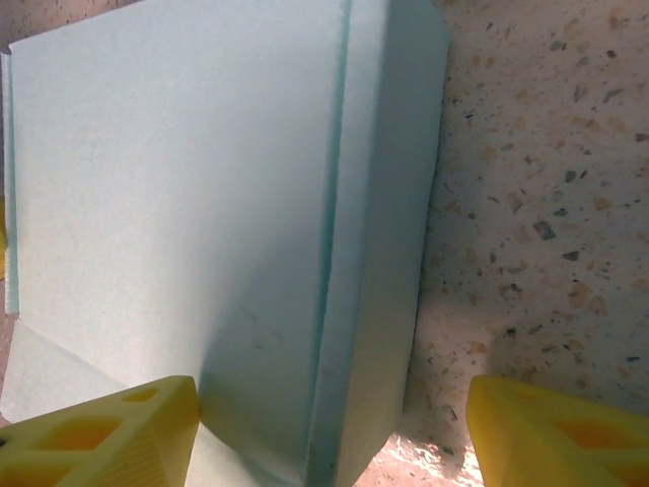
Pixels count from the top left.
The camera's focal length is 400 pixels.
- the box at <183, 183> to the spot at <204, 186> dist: 0.8cm.
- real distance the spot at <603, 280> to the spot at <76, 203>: 14.4cm.
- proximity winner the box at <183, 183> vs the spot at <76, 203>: The box at <183, 183>.
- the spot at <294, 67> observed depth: 7.1cm.
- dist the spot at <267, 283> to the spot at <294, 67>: 4.1cm.
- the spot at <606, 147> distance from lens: 8.2cm.
